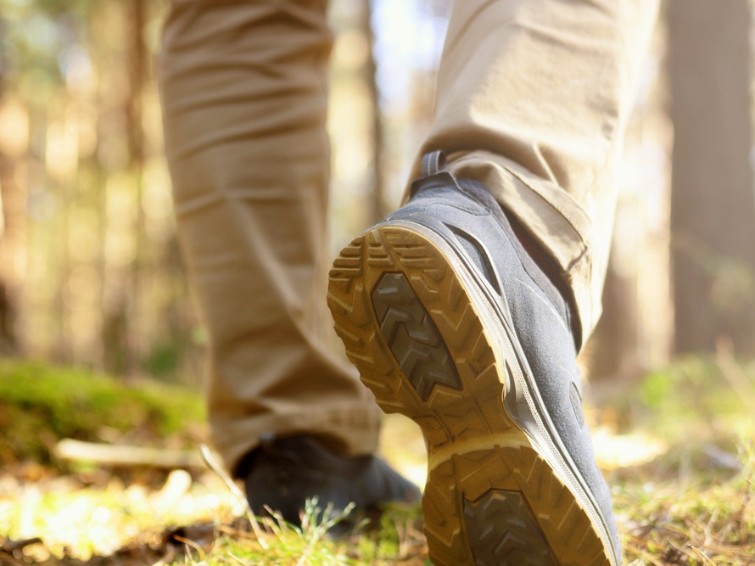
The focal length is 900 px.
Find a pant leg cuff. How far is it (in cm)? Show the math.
Position in the image: (541, 220)
Edge pixels: (483, 152), (600, 313)
Size in the image = sqrt((600 - 483)^2 + (313 - 152)^2) = 199 px
True size ≈ 12.9 cm
Depth = focal length * true size / size in the image = 900 * 12.9 / 199 = 58.3 cm
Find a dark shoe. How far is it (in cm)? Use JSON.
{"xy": [483, 399], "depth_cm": 51.3}
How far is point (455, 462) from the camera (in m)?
0.53
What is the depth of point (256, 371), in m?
0.79
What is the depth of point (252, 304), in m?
0.78
